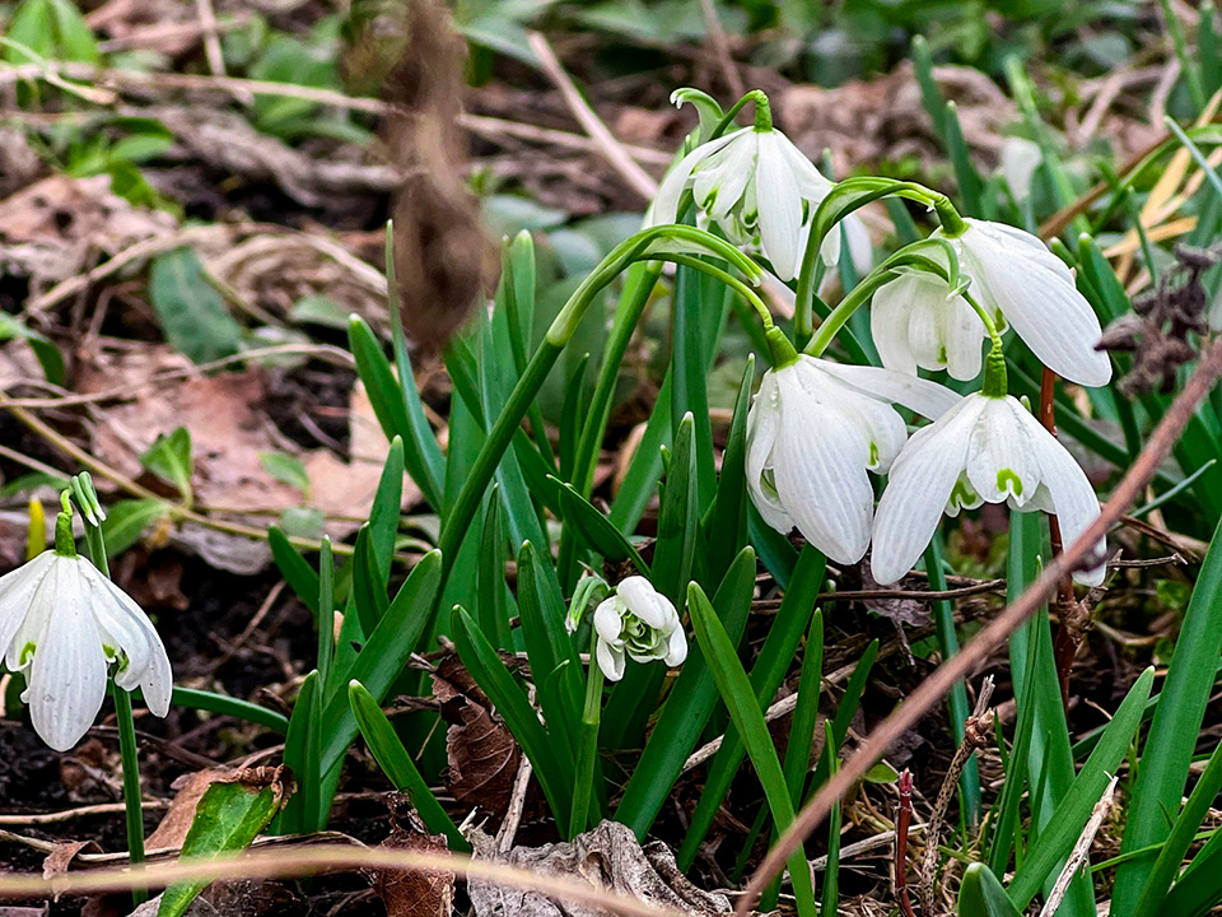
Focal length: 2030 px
larger camera distance the white flower bell at (x=978, y=478) or the brown dry leaf at (x=475, y=741)	brown dry leaf
grip width for the white flower bell at (x=978, y=478) (millimetres)	24
width across the white snowdrop petal at (x=65, y=664) (millimetres)	9
the curved flower stem at (x=130, y=785) distance from viewpoint (millimetres)	257
physical length of the white snowdrop petal at (x=65, y=664) (millimetres)	22
the green leaf at (x=686, y=708) camera distance (millimetres)	258
